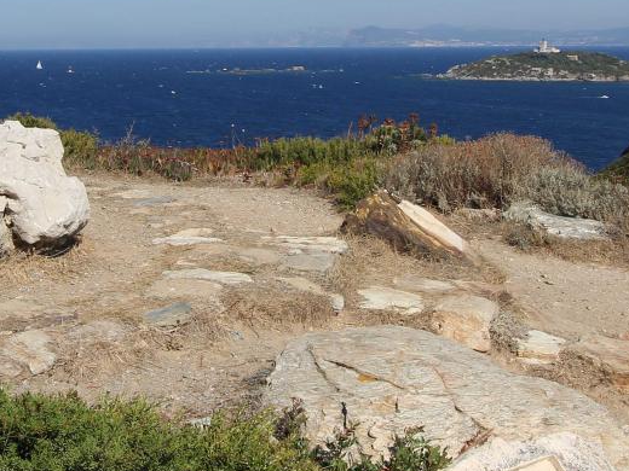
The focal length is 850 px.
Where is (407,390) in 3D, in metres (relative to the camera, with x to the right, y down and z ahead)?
(0.46, 0.78, 4.42)

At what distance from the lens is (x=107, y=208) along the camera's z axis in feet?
30.7

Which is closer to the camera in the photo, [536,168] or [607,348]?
[607,348]

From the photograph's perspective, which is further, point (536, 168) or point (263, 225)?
point (536, 168)

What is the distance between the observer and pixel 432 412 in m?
4.26

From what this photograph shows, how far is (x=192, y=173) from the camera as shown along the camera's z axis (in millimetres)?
11823

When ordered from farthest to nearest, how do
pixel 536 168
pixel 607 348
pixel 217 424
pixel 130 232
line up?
pixel 536 168
pixel 130 232
pixel 607 348
pixel 217 424

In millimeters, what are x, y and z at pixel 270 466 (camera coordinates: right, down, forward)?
(-178, 901, 3388)

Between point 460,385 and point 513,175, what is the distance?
6338 millimetres

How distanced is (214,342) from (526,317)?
8.05 ft

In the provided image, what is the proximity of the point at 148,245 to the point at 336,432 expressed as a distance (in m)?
4.10

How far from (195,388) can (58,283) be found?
2019mm

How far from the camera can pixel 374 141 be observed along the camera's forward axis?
13377mm

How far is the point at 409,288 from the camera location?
688 cm

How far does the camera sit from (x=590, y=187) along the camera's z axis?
32.8ft

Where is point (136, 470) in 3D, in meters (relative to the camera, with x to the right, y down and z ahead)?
(-0.65, 0.84, 3.10)

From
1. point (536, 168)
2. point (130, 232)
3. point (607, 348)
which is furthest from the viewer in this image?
point (536, 168)

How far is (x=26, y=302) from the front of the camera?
19.4 feet

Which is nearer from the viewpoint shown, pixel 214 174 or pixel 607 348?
pixel 607 348

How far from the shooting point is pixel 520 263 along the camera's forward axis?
842 cm

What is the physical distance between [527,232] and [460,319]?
343 centimetres

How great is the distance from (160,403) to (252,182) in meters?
7.60

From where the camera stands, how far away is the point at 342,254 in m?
7.55
